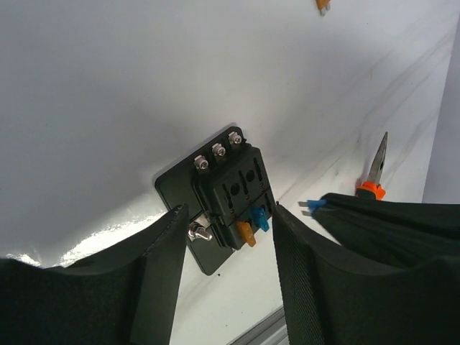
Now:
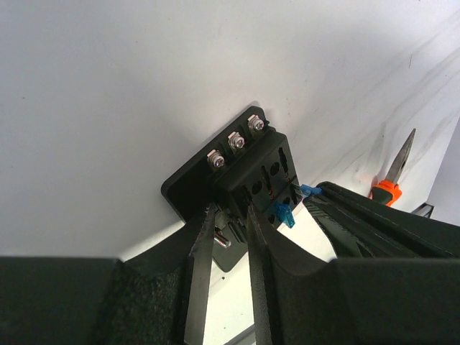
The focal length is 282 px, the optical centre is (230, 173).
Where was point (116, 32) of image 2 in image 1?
[113, 75]
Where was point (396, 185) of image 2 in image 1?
[378, 185]
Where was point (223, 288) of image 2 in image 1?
[221, 285]
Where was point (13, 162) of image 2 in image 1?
[43, 174]
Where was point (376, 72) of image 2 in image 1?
[339, 85]
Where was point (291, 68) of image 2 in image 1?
[257, 89]
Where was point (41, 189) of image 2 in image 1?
[63, 194]
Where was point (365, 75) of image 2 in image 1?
[328, 89]
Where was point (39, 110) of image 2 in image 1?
[61, 134]
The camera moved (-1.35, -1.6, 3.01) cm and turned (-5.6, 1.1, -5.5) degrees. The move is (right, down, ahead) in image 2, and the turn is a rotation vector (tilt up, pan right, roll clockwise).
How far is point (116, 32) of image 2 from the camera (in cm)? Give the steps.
In image 1: (113, 75)
Lens distortion: small
Without the rotation = (113, 75) rotated by (5.6, -1.1, 5.5) degrees = (113, 30)
Parallax in x = 113 − 116 = -3 px, too small to triangulate
Depth ≈ 9.8 cm
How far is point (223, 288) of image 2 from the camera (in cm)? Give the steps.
In image 1: (221, 285)
Lens distortion: small
Without the rotation = (221, 285) rotated by (5.6, -1.1, 5.5) degrees = (207, 253)
Parallax in y = 253 − 288 = -35 px
Pixels from centre = 253 − 173 = 80 px
Depth = (focal length × move down − pixels from centre × move ahead) / parallax = (282 × (-1.6) − 80 × 3.01) / (-35) = (-451.2 − 240.8) / (-35) = -692 / (-35) = 19.8 cm
